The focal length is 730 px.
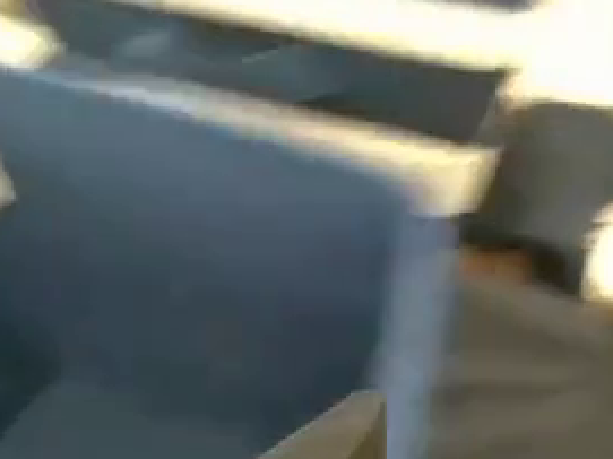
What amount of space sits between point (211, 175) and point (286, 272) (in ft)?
0.153

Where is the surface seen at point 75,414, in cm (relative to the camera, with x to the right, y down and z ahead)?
(-13.4, 11.1, 46.2)

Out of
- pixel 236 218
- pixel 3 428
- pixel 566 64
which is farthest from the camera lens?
pixel 566 64

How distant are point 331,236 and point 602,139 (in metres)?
0.298

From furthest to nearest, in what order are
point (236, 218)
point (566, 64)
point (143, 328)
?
point (566, 64) > point (143, 328) > point (236, 218)

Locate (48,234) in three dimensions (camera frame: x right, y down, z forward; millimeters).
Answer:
(-105, 3, 336)

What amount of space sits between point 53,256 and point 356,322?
144 millimetres

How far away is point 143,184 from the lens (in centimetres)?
28.4

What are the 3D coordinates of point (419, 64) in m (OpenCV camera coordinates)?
(0.051, -0.073, 0.331)

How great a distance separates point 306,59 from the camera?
13.76 inches

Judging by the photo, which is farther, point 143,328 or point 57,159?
point 143,328

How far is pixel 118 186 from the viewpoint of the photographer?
0.956ft

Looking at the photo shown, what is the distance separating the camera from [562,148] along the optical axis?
1.578 ft

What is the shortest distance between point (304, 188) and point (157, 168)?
0.057m

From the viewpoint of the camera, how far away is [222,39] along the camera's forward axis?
36.0cm

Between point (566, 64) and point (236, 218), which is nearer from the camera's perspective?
point (236, 218)

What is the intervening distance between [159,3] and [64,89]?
96 mm

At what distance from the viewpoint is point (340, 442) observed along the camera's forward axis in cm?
8.5

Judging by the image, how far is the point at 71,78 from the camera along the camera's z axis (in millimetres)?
267

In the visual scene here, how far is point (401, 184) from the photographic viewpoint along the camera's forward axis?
0.749 feet

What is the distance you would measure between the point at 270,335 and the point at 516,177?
246mm

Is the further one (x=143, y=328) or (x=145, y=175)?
(x=143, y=328)

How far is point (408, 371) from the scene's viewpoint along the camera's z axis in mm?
208
